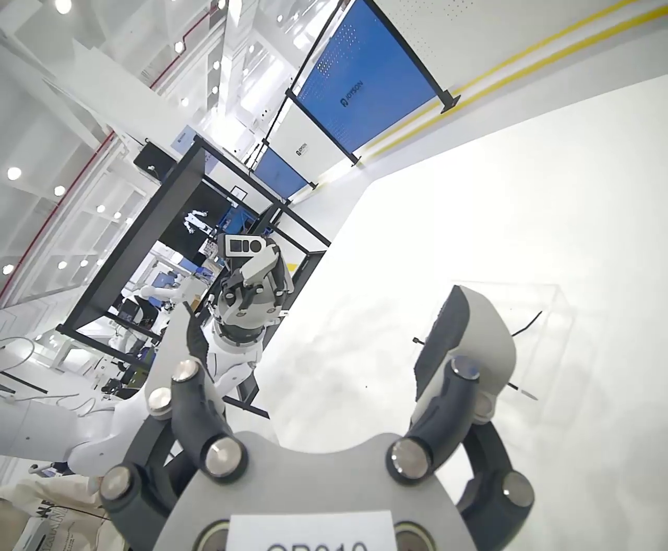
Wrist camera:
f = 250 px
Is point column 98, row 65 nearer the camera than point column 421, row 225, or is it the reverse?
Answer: point column 421, row 225
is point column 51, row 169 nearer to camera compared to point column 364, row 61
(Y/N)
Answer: N
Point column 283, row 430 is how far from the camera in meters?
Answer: about 0.38 m
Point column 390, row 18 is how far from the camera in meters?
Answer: about 1.29 m
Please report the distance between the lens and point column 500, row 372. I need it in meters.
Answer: about 0.08 m
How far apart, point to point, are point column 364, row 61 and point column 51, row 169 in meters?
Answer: about 3.58 m
